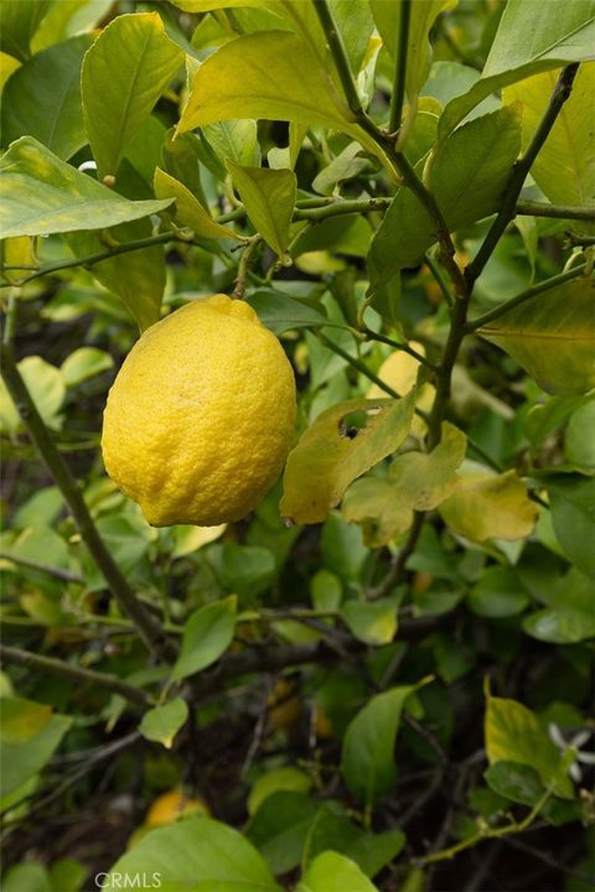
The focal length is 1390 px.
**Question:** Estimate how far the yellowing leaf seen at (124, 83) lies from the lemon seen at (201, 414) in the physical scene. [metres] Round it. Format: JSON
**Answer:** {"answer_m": 0.14}

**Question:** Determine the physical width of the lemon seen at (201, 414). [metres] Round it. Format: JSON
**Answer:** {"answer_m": 0.07}

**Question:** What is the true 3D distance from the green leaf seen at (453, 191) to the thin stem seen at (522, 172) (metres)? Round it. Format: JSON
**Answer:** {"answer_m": 0.03}

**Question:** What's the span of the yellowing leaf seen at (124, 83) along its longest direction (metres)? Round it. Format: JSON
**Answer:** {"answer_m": 0.07}

